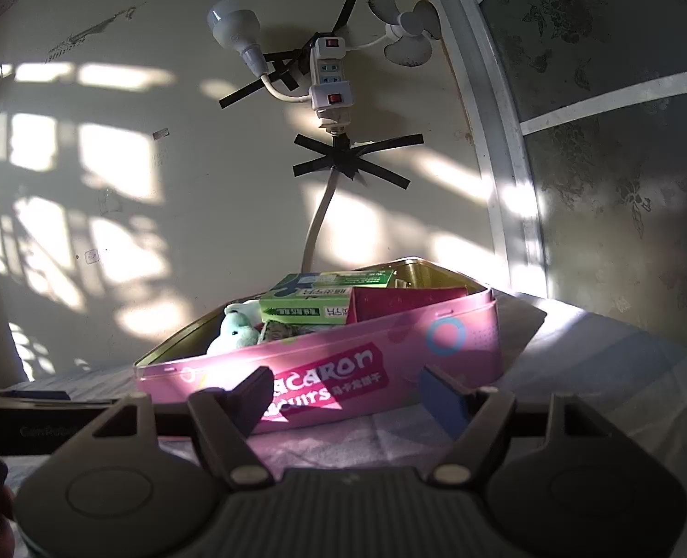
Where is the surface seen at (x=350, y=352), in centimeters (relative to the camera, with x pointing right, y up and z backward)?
(0.5, -4.9, -22.6)

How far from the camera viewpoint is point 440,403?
11.1 cm

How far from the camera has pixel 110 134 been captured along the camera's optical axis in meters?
0.488

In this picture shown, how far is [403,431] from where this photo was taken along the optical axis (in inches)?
8.17

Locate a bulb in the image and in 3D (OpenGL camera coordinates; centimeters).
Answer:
(232, 27), at (-17.6, 39.6, -41.2)

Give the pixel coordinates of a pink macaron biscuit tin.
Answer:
[389, 345]

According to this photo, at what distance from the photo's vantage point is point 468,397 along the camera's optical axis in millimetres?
94

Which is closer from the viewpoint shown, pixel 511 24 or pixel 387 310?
pixel 387 310

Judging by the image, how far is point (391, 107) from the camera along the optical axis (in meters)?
0.551

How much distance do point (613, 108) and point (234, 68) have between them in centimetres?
59.1

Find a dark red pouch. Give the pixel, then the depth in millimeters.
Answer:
(398,301), 250 millimeters

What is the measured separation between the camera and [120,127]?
19.28 inches

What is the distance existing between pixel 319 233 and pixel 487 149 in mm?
333

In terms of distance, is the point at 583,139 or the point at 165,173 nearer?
the point at 583,139

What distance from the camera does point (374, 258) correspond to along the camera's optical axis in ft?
1.921

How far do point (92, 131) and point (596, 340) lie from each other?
2.660 feet

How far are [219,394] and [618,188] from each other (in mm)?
485

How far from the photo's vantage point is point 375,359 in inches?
8.95

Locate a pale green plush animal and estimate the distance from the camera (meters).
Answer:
(234, 331), 0.336 meters

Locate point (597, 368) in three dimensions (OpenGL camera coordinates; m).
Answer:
(0.189, -0.065, -0.198)

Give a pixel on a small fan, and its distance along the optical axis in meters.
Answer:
(407,32), 0.382 meters

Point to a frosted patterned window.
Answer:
(619, 161)

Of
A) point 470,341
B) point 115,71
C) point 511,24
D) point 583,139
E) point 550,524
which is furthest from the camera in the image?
point 115,71
